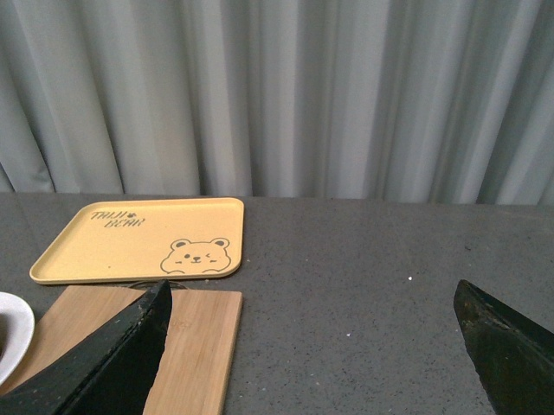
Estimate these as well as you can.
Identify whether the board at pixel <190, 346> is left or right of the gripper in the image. My answer: left.
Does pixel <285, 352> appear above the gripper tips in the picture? No.
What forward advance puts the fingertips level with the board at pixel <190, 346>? Close to 6.6in.
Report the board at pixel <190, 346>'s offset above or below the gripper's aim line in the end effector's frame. It's 9.3in down in the gripper's frame.
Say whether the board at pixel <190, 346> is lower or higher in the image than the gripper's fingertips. The board at pixel <190, 346> is lower in the image.
